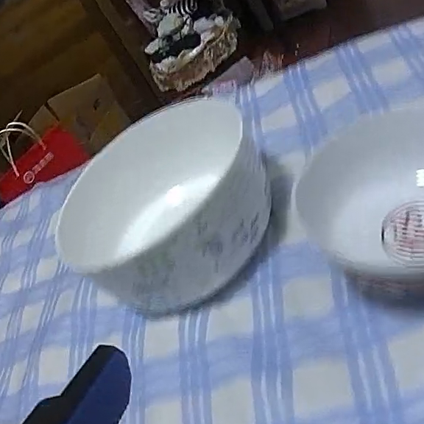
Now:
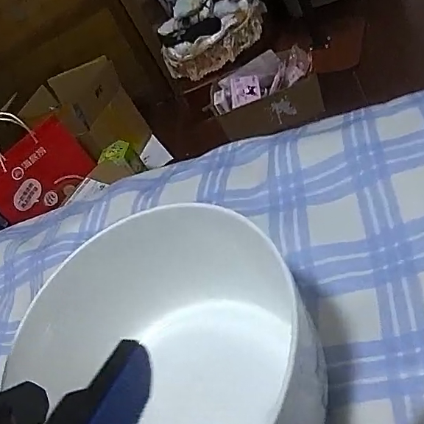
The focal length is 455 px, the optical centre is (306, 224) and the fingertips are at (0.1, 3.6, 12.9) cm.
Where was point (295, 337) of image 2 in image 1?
[244, 148]
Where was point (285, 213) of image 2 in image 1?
[247, 120]
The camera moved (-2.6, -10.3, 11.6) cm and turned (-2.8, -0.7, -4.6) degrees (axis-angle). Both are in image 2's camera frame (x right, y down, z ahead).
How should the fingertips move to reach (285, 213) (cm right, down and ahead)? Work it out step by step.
Same point in image 1: (247, 120)
Lens distortion: small
Without the rotation = (247, 120) rotated by (2.8, 0.7, 4.6) degrees = (261, 92)
Disparity in y = 92 − 213 = -121 px
Pixels from centre = 92 − 224 = -132 px
Depth = (focal length × move down − pixels from centre × move ahead) ÷ disparity = (455 × (-10.3) − (-132) × 11.6) ÷ (-121) = (-4686.5 − (-1531.2)) ÷ (-121) = -3155.3 ÷ (-121) = 26.1 cm
Right of the camera = (x − centre x) × depth ÷ focal length = (285 − 306) × 26.1 ÷ 455 = -1.2 cm
Down from the camera = (y − centre y) × depth ÷ focal length = (213 − 224) × 26.1 ÷ 455 = -0.6 cm
From the fingertips = (right, down, depth) − fingertips = (-1.2, -0.6, 26.1) − (0.1, 3.6, 12.9) = (-1.3, -4.2, 13.2) cm
Is that point where the fingertips would close? no
